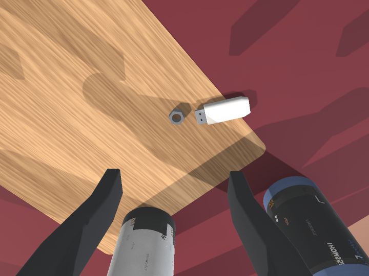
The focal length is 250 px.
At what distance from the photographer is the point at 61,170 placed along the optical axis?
273 millimetres

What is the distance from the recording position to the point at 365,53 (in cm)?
21.4

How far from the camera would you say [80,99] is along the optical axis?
9.26 inches

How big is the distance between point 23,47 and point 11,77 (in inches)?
1.24

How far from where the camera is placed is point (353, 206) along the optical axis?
0.294m

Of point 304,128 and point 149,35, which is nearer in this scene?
point 149,35

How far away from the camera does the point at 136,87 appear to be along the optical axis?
229 mm

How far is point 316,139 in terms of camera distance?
0.831ft

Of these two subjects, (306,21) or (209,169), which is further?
(209,169)

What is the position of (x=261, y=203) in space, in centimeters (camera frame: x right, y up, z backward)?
(8.9, -7.6, -29.3)

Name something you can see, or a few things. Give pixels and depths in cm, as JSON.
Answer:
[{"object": "bottle", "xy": [314, 228], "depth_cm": 21.3}, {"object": "plug", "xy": [223, 110], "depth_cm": 23.1}, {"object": "nut", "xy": [175, 120], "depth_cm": 24.0}]

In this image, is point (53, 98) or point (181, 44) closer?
point (181, 44)

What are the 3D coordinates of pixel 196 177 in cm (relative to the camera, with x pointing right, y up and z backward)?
(1.3, -4.4, -27.6)

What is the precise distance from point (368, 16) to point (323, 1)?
39 mm

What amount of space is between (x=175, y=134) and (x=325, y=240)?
0.511ft

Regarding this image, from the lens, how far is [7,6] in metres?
0.199

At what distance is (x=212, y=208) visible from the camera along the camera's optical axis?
0.297 m

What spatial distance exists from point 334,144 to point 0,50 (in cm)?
32.0
